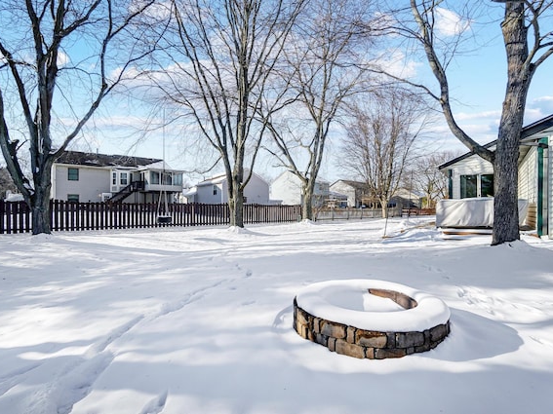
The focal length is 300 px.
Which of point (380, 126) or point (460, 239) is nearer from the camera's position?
point (460, 239)

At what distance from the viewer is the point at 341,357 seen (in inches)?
84.1

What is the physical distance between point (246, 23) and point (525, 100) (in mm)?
8263

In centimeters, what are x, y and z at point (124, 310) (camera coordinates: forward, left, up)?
(306, 157, -106)

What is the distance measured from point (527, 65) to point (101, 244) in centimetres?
967

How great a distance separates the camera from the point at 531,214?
10.4 meters

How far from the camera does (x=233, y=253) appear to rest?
21.4ft

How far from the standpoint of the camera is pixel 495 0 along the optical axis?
382cm

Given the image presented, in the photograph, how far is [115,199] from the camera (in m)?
25.7

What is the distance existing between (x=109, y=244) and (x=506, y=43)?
9835 millimetres

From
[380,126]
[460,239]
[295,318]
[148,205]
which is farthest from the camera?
[380,126]

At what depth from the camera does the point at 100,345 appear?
2342 millimetres

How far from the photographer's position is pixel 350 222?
1938 centimetres

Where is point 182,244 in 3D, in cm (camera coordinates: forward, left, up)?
(825, 259, -102)

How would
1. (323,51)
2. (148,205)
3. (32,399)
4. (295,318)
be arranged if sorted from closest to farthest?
(32,399) < (295,318) < (323,51) < (148,205)

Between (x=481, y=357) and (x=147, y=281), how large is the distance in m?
3.84

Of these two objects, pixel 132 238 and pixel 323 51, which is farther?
pixel 323 51

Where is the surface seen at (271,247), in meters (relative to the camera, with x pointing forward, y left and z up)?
(7.30, 0.13, -0.99)

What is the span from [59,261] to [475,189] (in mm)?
14204

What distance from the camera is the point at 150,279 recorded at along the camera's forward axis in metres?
4.32

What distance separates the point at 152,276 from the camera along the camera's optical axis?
4.49 m

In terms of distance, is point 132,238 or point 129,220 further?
point 129,220

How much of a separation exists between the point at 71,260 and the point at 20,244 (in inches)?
90.7
